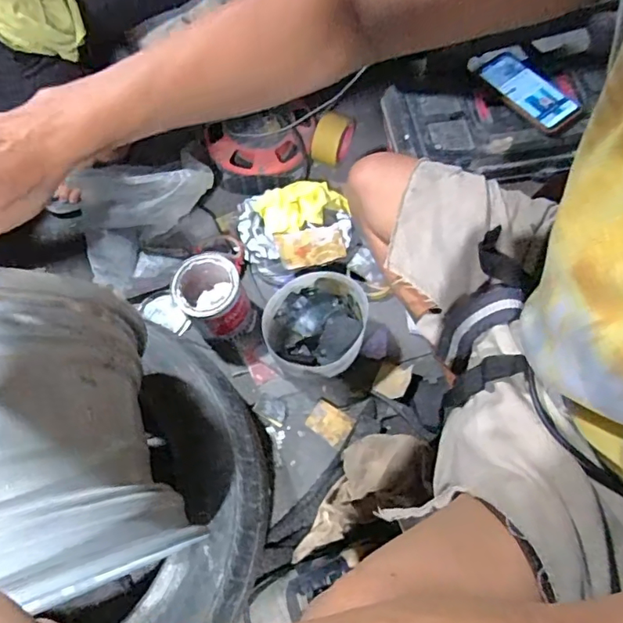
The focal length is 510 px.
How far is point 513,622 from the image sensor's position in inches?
10.31

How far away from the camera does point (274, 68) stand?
381mm

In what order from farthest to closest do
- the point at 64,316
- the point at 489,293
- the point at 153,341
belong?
the point at 153,341
the point at 489,293
the point at 64,316

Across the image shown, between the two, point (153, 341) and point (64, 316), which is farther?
point (153, 341)

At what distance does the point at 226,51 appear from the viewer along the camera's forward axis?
1.175 feet

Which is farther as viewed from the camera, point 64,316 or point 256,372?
point 256,372

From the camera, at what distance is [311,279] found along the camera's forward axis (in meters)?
0.819

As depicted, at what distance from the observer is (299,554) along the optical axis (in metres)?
0.722

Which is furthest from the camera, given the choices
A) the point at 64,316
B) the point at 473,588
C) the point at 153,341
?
the point at 153,341

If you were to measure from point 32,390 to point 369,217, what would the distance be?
1.494 ft

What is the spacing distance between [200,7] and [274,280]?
0.516 meters

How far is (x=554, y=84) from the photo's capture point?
2.681ft

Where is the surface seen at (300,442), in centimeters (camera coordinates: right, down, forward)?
(-1.6, 20.4, 80.2)

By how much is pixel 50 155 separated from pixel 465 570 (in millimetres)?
376

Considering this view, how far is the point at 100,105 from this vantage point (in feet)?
1.131

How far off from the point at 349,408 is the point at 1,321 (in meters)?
0.533

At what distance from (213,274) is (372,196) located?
0.306 metres

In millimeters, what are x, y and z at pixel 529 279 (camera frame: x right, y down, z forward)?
(227, -33, 535)

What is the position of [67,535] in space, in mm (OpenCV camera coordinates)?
(-167, 154, 353)

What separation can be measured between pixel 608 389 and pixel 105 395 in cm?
40.6

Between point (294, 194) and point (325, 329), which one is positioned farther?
point (294, 194)

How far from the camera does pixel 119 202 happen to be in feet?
2.712

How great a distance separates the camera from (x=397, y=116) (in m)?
0.795
